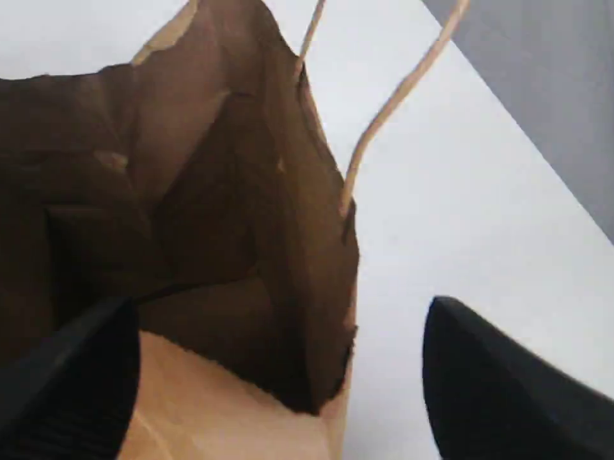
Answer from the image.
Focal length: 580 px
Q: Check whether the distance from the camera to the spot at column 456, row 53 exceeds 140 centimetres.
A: Nope
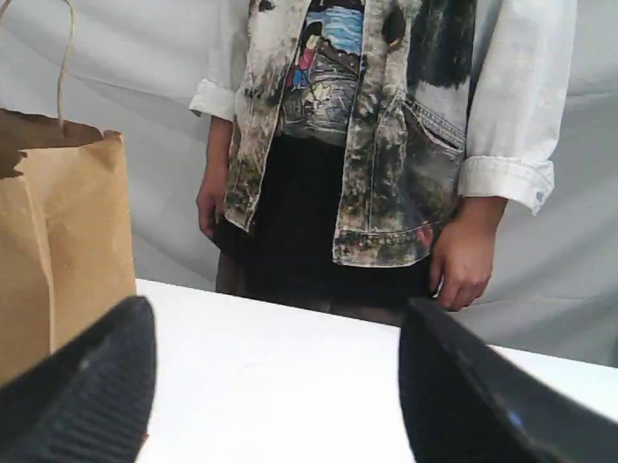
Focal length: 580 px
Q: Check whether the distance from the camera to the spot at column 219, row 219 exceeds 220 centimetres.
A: Nope
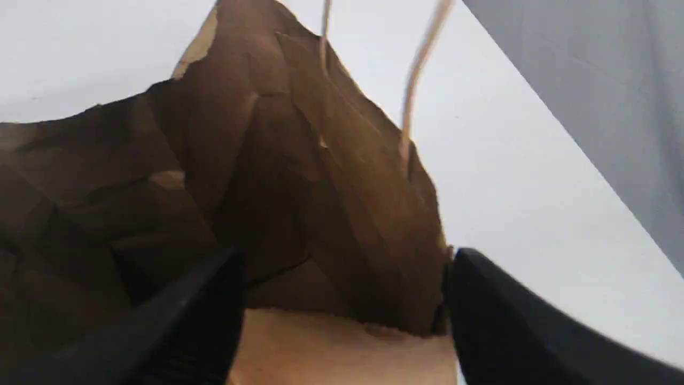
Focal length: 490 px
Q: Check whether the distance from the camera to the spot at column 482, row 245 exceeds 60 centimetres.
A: Nope
